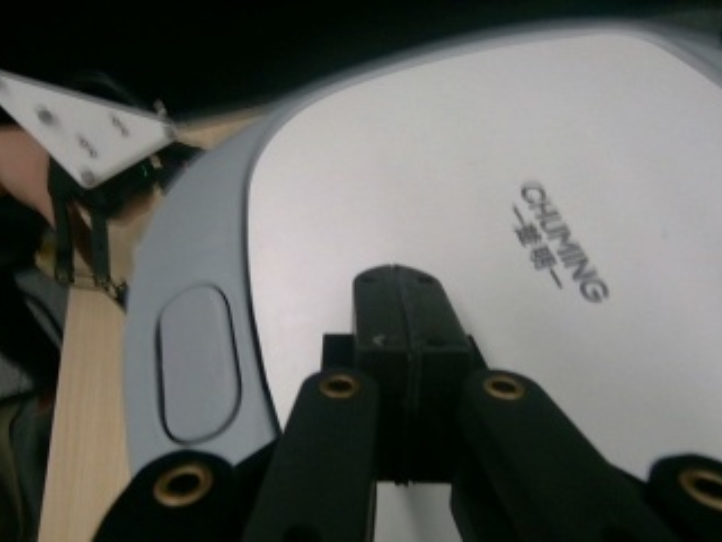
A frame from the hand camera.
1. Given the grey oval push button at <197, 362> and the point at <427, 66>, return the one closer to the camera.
The grey oval push button at <197, 362>.
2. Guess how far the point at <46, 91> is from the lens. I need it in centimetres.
26.2 cm.
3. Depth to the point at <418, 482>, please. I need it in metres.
0.078 m.
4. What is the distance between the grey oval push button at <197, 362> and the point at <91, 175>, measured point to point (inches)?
9.0 in.
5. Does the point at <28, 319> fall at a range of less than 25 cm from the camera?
No.
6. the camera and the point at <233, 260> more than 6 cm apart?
Yes.
